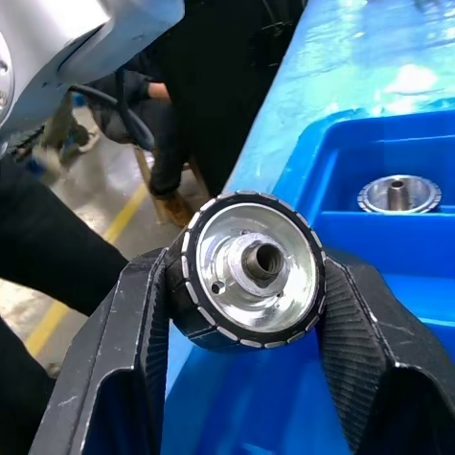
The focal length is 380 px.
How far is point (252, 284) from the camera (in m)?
0.081
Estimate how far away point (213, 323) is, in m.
0.077
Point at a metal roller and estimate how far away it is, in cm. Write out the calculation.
Pixel: (245, 277)
Endpoints: (167, 270), (324, 270)
Apparent size = 324 − 167 = 157 px
Actual size ≈ 3.6 cm
Depth = focal length × actual size ÷ apparent size = 380 × 3.6 ÷ 157 = 8.7 cm
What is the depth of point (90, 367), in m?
0.061
